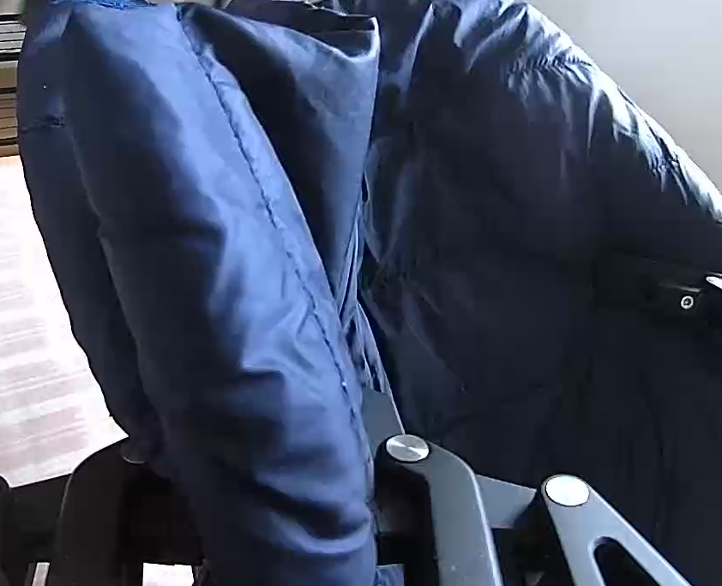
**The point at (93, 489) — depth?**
0.071 m.

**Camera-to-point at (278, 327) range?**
0.067 m.

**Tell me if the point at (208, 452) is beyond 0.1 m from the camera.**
No.

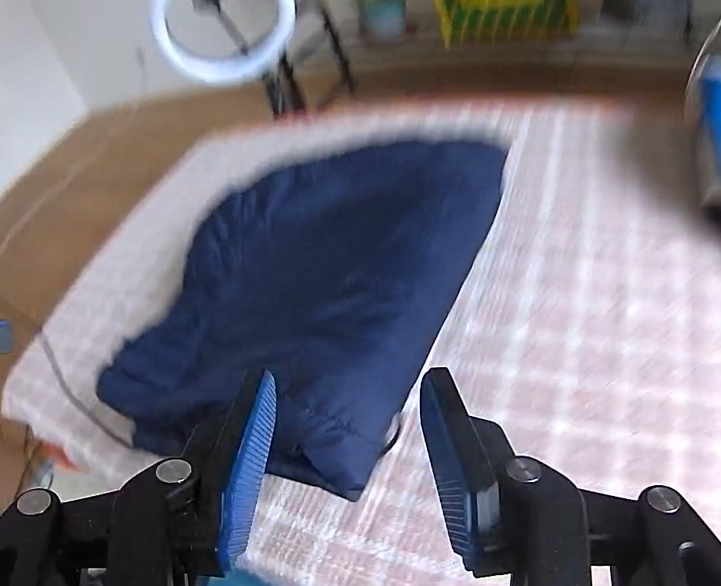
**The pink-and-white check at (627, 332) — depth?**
0.344 m.

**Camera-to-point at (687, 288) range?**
0.350 m.

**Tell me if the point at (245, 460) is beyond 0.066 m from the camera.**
Yes.

